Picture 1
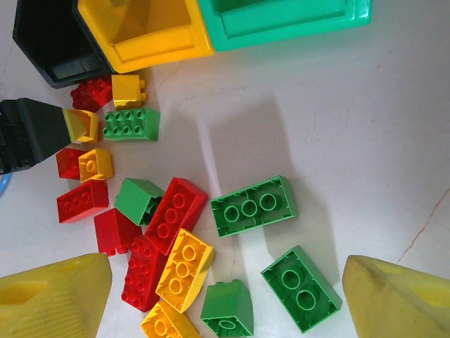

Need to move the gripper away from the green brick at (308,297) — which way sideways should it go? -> left
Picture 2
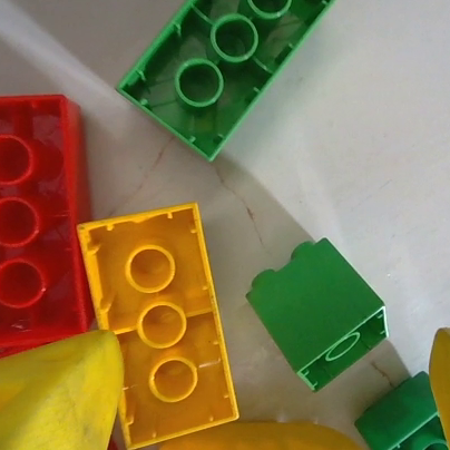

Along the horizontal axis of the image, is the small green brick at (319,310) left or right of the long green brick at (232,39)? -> right
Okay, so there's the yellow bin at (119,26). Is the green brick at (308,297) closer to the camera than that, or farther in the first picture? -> closer
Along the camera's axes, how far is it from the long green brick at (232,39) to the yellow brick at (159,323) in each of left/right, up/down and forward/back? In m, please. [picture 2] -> 0.02 left, 0.08 down and 0.00 back
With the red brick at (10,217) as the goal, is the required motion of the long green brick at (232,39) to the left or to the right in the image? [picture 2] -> left
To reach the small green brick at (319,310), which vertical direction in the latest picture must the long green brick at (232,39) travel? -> down
